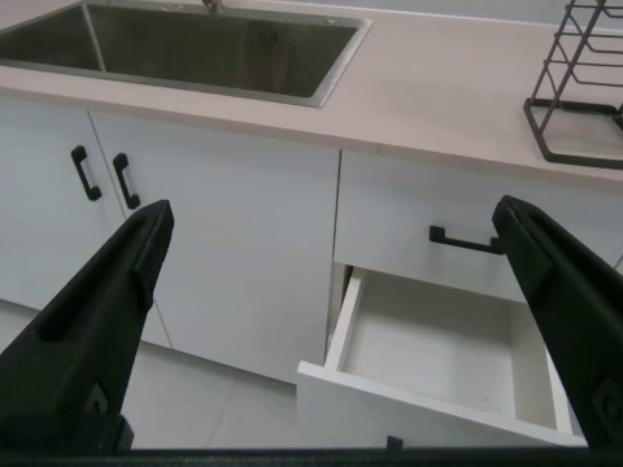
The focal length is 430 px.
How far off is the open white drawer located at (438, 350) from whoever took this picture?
Approx. 30.2 in

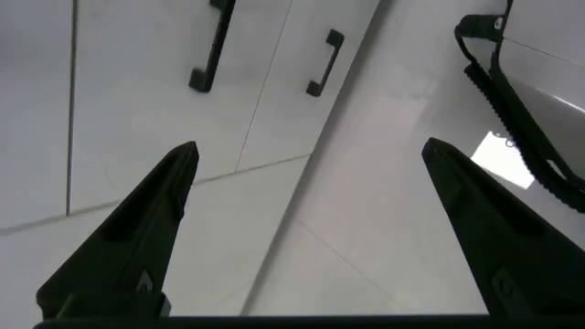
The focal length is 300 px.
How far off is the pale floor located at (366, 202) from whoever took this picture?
Approx. 26.8 in

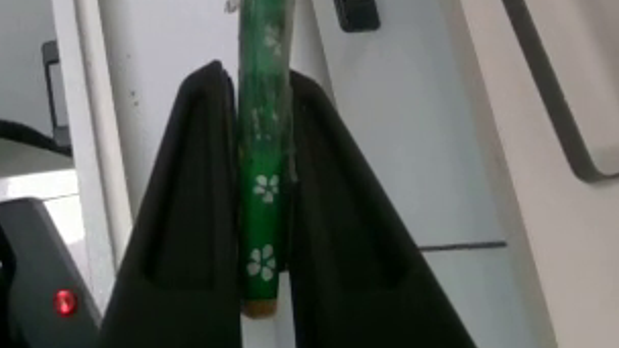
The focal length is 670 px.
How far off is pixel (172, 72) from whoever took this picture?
Approx. 26.2 in

